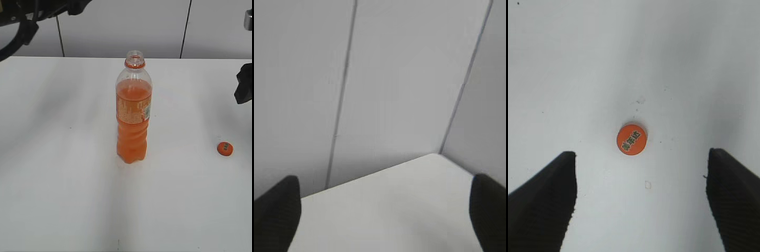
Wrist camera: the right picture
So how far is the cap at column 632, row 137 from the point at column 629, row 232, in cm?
9.7 centimeters.

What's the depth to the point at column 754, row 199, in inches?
3.0 inches.

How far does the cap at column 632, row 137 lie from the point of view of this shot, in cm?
23.9 centimeters.

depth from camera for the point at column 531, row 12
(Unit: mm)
246 millimeters.

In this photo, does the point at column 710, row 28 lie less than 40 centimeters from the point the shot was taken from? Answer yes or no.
Yes.

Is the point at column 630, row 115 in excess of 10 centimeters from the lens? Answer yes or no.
Yes.

